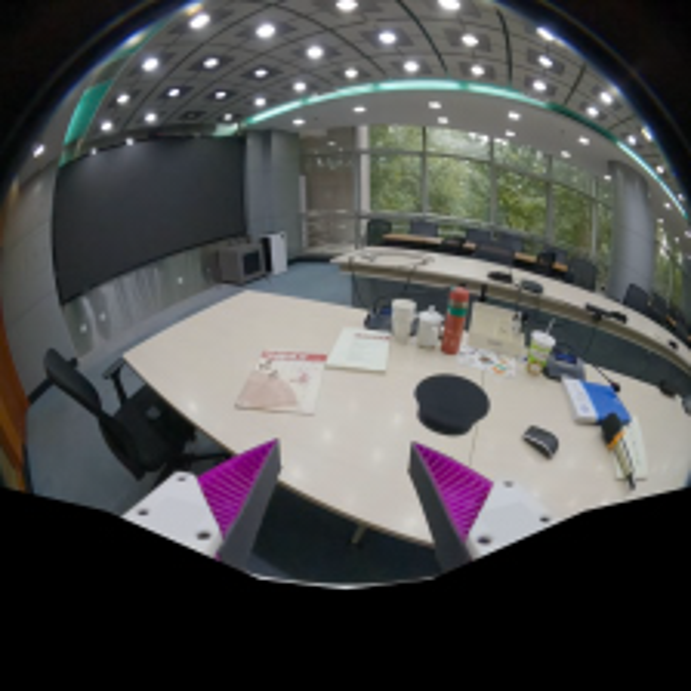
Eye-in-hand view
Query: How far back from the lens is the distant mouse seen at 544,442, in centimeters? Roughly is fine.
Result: The camera is 47 cm from the distant mouse seen at 544,442.
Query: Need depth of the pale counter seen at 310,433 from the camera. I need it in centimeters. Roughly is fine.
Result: About 59 cm from the camera.
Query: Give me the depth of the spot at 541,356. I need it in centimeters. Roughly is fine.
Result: Its depth is about 69 cm.
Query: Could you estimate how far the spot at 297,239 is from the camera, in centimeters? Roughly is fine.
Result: Roughly 533 cm from the viewpoint.
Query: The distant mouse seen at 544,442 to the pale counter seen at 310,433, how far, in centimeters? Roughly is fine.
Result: Estimated: 56 cm.
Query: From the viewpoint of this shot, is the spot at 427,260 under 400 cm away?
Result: Yes.
